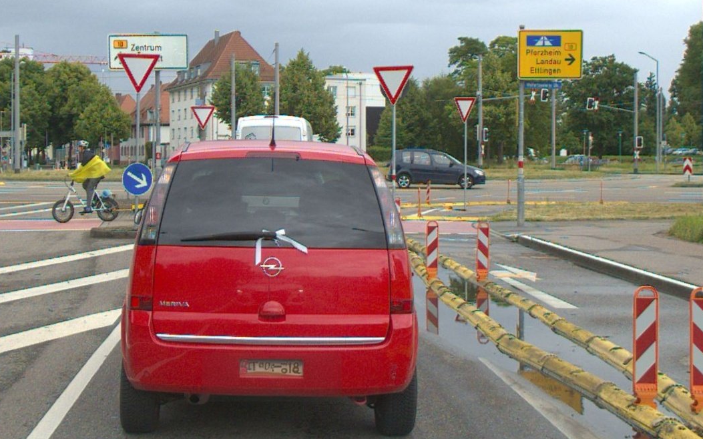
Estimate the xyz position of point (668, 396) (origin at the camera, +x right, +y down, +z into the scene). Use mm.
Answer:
(1915, 1020, 6710)

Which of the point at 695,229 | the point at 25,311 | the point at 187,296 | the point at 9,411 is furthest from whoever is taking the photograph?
the point at 695,229

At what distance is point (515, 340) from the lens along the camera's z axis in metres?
9.14

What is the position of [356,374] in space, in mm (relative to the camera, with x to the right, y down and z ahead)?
(25, 761, 5616)

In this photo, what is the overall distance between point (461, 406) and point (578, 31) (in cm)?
1964

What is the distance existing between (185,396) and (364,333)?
98cm

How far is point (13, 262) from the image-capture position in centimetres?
1597

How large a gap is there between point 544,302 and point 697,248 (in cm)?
704

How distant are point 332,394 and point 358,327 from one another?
0.35 m

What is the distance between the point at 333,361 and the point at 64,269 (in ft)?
32.6

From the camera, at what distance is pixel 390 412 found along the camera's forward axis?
589 centimetres

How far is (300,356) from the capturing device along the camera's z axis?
5585 mm

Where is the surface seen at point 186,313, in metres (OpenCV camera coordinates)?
(-0.86, 0.46, 5.59)

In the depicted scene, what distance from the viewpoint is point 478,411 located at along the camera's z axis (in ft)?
22.1

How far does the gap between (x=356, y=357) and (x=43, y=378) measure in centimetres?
287

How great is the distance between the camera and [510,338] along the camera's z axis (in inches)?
363

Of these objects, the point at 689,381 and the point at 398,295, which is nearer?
the point at 398,295

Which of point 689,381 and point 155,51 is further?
point 155,51

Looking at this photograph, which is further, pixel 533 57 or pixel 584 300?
pixel 533 57

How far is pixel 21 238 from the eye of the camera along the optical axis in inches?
816

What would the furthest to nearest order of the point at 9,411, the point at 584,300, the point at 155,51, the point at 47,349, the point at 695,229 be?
the point at 155,51 → the point at 695,229 → the point at 584,300 → the point at 47,349 → the point at 9,411

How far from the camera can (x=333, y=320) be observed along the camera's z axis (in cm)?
564

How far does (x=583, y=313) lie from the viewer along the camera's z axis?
37.6ft
